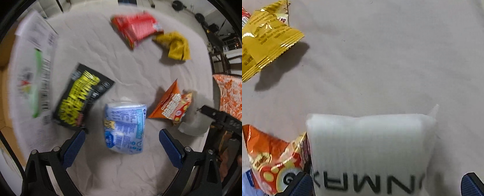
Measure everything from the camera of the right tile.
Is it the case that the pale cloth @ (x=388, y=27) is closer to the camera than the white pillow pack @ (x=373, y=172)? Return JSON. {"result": false}
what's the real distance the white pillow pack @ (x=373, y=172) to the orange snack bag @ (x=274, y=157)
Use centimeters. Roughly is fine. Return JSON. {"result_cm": 9}
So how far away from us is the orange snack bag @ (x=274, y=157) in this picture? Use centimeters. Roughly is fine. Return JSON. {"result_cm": 14}
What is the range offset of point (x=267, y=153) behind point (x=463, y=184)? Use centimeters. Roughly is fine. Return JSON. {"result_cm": 5}
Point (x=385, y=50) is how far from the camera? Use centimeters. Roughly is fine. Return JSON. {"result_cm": 16}
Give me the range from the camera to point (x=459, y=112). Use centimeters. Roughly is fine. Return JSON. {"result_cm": 15}
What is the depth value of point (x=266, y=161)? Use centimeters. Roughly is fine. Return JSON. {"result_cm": 14}
